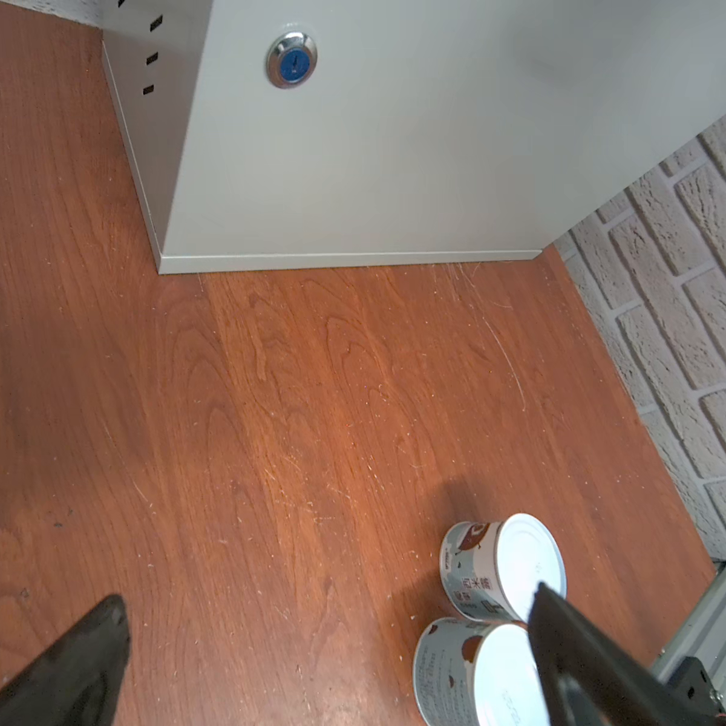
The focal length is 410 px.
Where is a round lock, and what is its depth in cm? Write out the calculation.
Pixel: (290, 64)
Endpoints: (267, 59), (316, 59)
Size in pixels = 316 − 267 = 49 px
Actual size ≈ 2.5 cm
Depth = focal length × actual size / size in pixels = 410 × 2.5 / 49 = 20.9 cm
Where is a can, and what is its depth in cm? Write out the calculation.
Pixel: (504, 555)
Endpoints: (442, 579), (562, 561)
Size in pixels = √((562 − 442)² + (579 − 561)²) = 121 px
Actual size ≈ 9.7 cm
Depth = focal length × actual size / size in pixels = 410 × 9.7 / 121 = 32.9 cm
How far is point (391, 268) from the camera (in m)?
0.46
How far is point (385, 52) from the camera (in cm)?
21.9
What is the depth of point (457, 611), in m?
0.34
